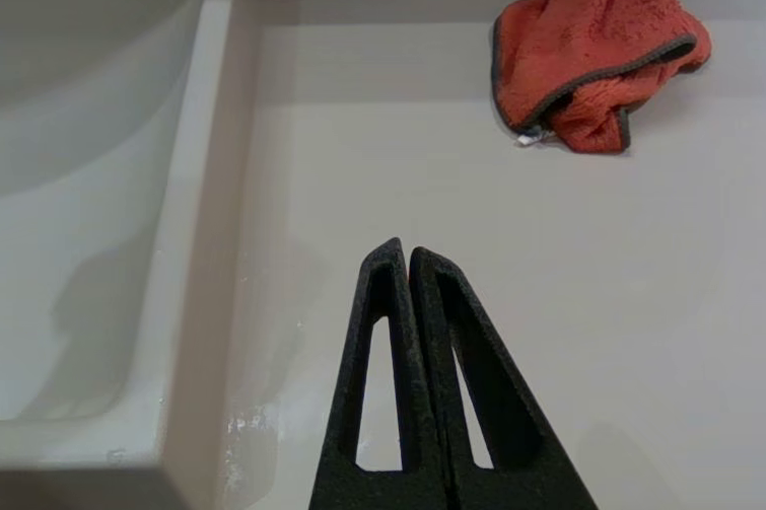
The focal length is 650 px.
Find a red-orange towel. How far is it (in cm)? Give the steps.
Location: (594, 41)
Endpoints: (504, 121), (676, 0)
Span in the image = √((676 - 504)² + (121 - 0)²) = 210 px
Physical span ≈ 11.1 cm
Depth = focal length · physical span / span in the image = 650 · 11.1 / 210 = 34.4 cm
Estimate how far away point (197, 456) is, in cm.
22.1
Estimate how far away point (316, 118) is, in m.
0.356
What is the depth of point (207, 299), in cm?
25.0
